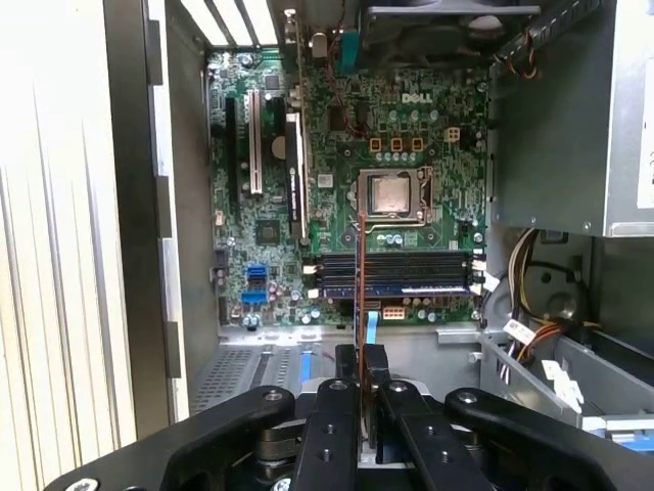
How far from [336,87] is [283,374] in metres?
0.246

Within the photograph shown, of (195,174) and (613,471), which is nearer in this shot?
(613,471)

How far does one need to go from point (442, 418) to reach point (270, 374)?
24.0 cm

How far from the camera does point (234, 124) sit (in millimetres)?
346

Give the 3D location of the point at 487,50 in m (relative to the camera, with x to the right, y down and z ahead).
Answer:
(0.108, -0.134, 0.269)

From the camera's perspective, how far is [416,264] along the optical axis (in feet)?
1.201

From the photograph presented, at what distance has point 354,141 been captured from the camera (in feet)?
1.174

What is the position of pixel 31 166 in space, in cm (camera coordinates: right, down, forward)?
(-26.9, -7.6, 36.2)

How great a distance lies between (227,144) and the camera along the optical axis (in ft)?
1.155

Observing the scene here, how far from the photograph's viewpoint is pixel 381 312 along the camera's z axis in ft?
1.207

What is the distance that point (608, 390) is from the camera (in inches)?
10.90

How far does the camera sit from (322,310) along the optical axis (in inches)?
14.75

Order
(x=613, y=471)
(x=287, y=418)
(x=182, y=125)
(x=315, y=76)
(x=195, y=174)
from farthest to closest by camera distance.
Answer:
(x=315, y=76) → (x=195, y=174) → (x=182, y=125) → (x=287, y=418) → (x=613, y=471)

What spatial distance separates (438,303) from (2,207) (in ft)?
1.346

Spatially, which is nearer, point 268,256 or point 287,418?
point 287,418

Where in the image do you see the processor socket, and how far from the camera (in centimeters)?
[393,194], 35.8 centimeters

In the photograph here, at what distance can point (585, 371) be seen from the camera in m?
0.302

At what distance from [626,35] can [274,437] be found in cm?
26.1
